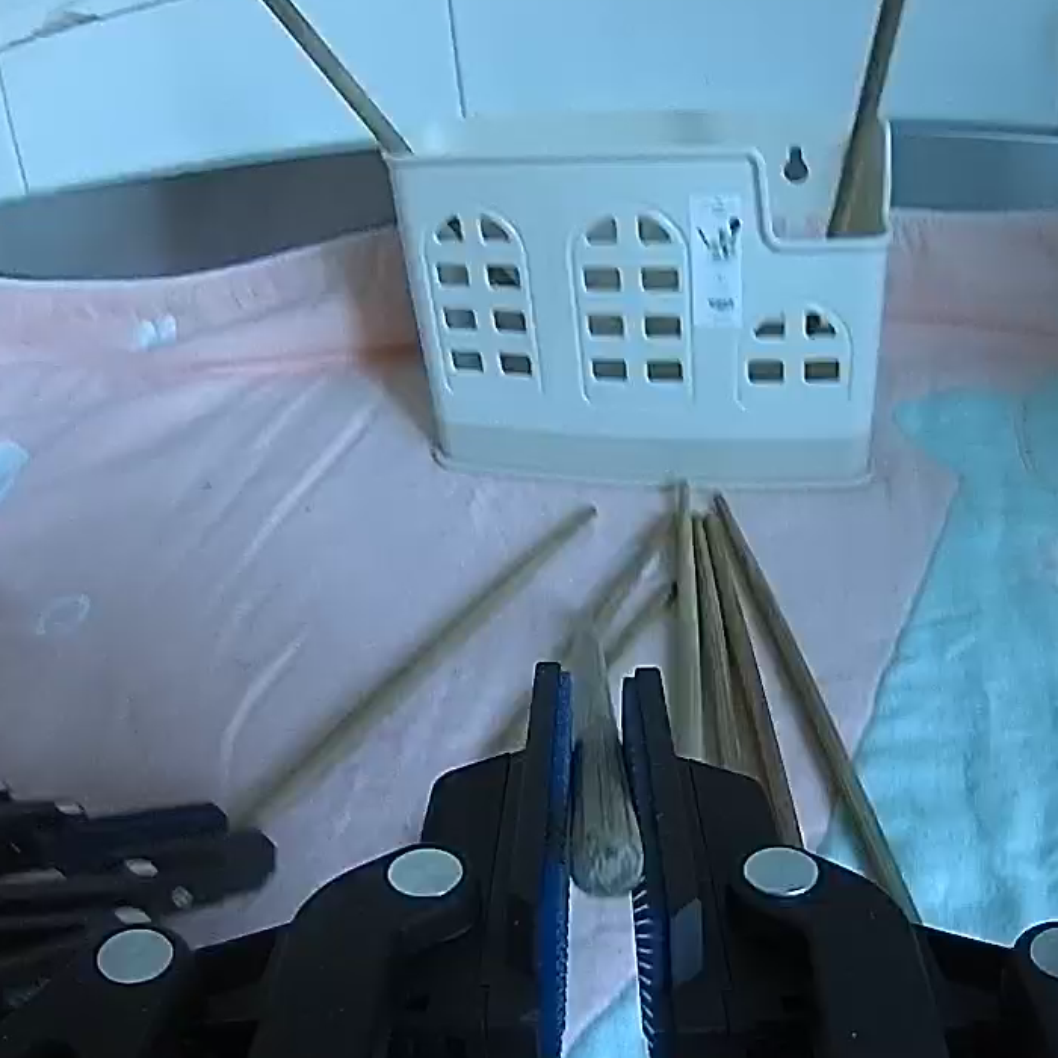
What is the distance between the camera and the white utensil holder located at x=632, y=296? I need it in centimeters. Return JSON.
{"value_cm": 34.5}
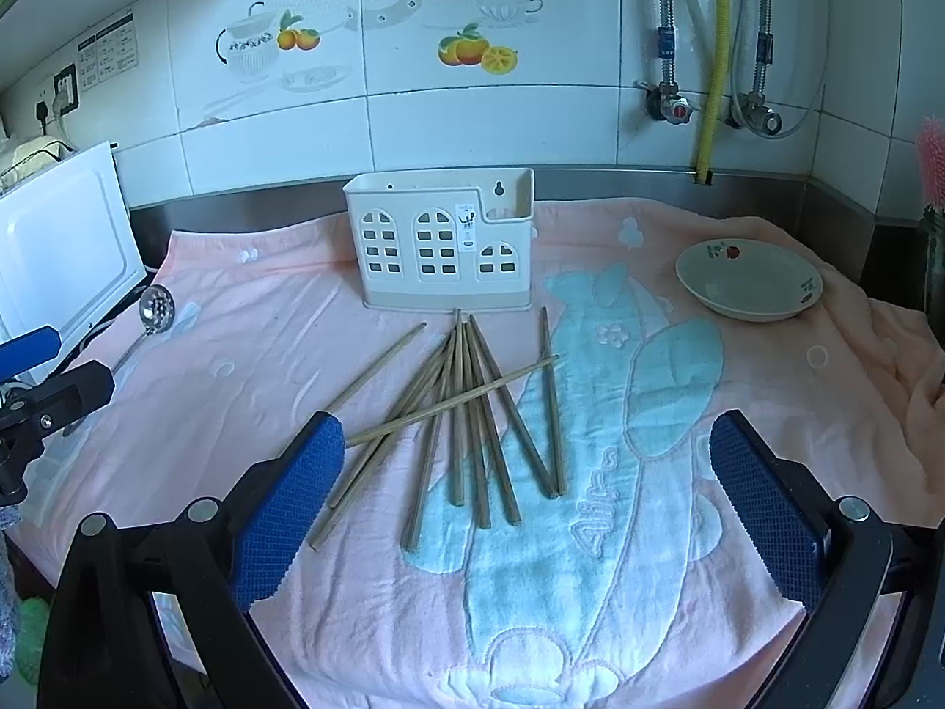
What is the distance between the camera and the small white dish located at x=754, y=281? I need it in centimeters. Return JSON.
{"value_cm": 50.9}
